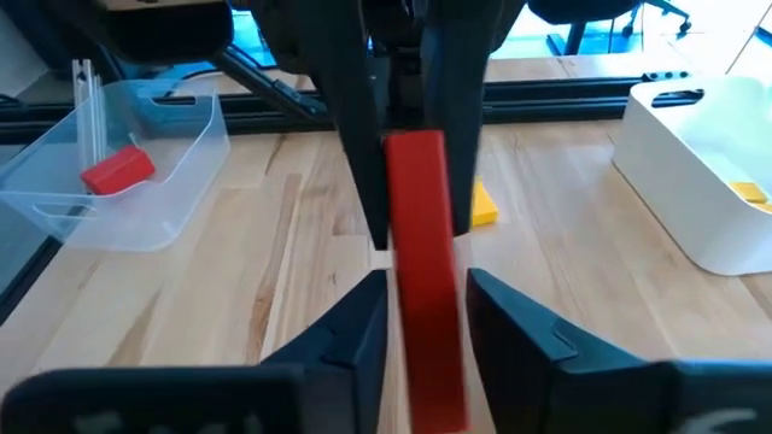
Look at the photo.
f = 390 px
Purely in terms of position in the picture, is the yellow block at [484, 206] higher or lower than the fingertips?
Higher.
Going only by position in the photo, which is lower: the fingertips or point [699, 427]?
Point [699, 427].
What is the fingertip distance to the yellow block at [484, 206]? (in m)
0.287 metres.
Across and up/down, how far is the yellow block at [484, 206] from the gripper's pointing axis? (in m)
Right by 0.077 metres, down by 0.069 metres.
